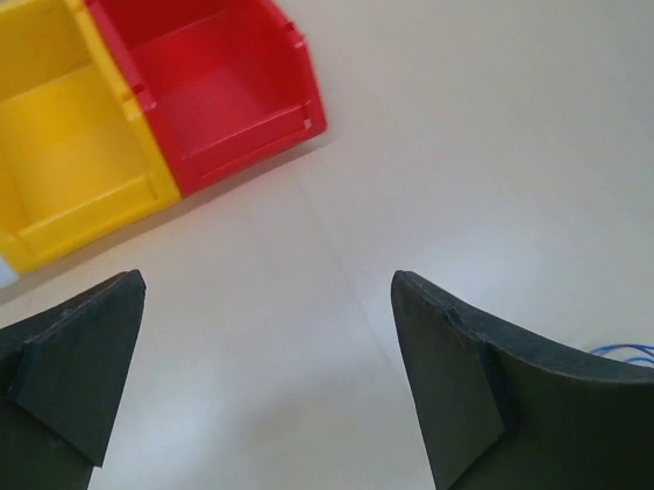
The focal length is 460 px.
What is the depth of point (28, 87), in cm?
38.5
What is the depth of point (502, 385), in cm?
7.7
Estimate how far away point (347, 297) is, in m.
0.33
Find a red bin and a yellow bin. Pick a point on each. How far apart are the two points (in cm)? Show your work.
Red bin: at (215, 65), depth ≈ 39.7 cm
Yellow bin: at (52, 162), depth ≈ 36.4 cm
Offset across the image ≈ 15.4 cm
Depth offset = 39.7 − 36.4 = 3.3 cm
Total distance = √(offset across the image² + depth offset²) = √(15.4² + 3.3²) = 15.7 cm
